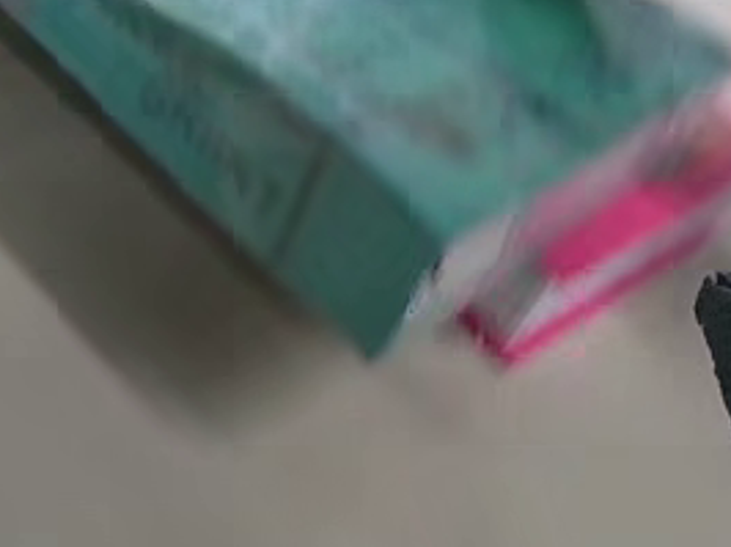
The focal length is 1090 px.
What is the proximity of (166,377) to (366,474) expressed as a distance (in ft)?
0.134

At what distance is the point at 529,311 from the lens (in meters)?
0.237

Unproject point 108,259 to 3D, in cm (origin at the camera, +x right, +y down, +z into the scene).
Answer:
(-5.0, -0.3, 20.9)

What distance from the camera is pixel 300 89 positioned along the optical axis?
0.569ft

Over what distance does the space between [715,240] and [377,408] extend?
6.18 inches

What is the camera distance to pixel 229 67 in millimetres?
173

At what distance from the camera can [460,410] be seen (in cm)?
22.6

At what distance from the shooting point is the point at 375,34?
20.1cm

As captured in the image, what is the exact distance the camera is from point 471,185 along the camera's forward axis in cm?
17.6

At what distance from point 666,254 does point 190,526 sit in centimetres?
16.6

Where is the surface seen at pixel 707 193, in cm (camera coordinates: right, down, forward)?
(8.8, -2.1, 29.0)

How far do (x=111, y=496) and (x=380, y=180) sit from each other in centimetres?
6.6

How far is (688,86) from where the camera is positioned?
248 millimetres

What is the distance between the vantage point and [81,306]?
0.197m

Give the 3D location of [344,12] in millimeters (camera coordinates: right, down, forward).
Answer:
(-4, -49, 202)

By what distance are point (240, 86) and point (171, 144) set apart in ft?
0.060

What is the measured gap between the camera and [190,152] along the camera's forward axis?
181mm

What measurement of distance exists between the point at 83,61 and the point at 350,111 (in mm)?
50
